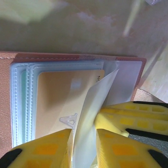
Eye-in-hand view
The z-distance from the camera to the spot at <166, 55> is 21.3 centimeters.
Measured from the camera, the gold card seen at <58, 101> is 9.3 centimeters away.
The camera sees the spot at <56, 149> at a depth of 6.4 centimeters.
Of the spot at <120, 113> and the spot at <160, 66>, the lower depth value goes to the spot at <120, 113>.
